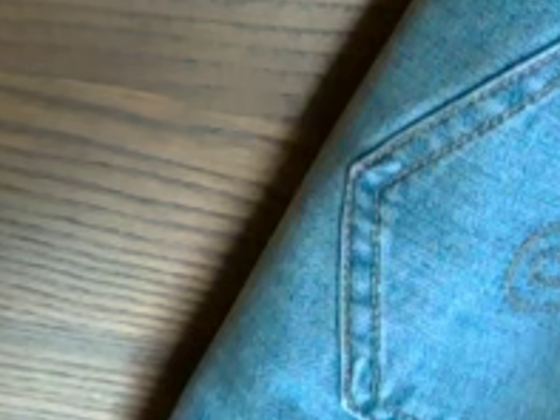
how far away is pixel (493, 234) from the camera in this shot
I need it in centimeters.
22.6 cm.
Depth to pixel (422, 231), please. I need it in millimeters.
223 mm.
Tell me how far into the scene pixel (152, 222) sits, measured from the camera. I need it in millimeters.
256 mm.
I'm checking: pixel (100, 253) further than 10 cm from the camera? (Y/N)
Y.
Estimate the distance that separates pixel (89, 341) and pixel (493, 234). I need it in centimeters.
11.7 cm.
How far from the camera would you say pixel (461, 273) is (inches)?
8.9 in.
